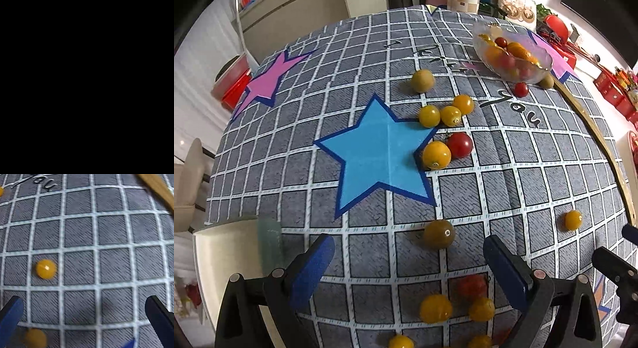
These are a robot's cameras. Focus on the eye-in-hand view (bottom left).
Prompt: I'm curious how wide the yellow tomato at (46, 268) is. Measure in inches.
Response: 0.9 in

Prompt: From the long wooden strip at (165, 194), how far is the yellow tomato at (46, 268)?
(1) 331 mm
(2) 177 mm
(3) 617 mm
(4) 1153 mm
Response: (2)

